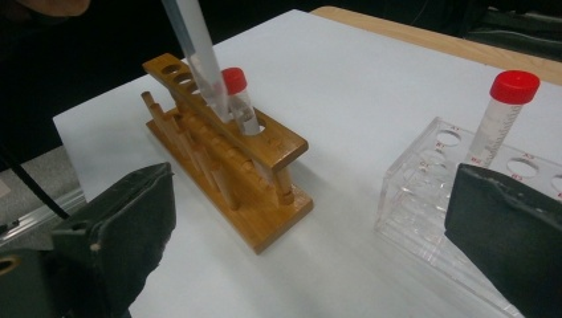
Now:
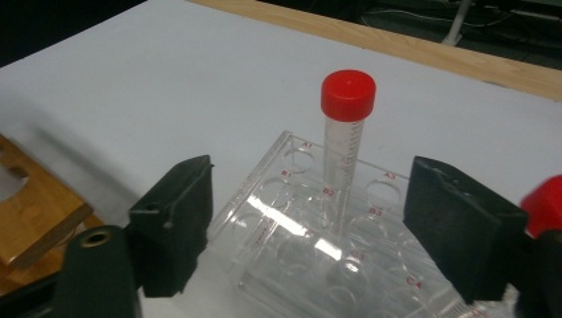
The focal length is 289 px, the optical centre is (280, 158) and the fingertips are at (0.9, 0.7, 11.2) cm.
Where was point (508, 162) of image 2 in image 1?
out of view
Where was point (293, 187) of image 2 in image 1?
[444, 156]
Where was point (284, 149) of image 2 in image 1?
[436, 129]
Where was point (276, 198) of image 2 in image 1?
[428, 162]
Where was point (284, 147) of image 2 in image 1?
[435, 128]
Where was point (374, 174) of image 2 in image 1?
[513, 154]
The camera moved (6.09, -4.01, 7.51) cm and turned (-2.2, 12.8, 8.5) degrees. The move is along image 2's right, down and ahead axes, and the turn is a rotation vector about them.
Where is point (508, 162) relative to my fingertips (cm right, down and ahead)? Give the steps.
Match in image 1: out of view, so can't triangulate
Depth ≈ 23.6 cm
Right of the camera ≈ 18.8 cm
Down from the camera ≈ 0.3 cm
Offset = (right, down, depth) - fingertips = (18.8, 0.3, 23.6) - (0.9, 0.7, 11.2) = (17.9, -0.4, 12.4) cm
Between the fingers? no
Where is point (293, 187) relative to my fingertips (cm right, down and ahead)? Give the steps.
Match in image 1: (444, 156)
Lens distortion: small
Corrected for the turn = (444, 156) rotated by (2.2, -12.8, -8.5) degrees = (365, 128)
Parallax in x = 365 - 293 = 72 px
Pixels from centre = 365 - 280 = 85 px
Depth = (focal length * move right - pixels from centre * move ahead) / parallax = (289 * 6.09 - 85 * 7.51) / 72 = (1760.01 - 638.35) / 72 = 1121.66 / 72 = 15.6 cm
Right of the camera = (x - centre x) * depth / focal length = (293 - 280) * 15.6 / 289 = 0.7 cm
Down from the camera = (y - centre y) * depth / focal length = (187 - 158) * 15.6 / 289 = 1.6 cm
Offset = (right, down, depth) - fingertips = (0.7, 1.6, 15.6) - (0.9, 0.7, 11.2) = (-0.2, 0.9, 4.4) cm
Between the fingers? no
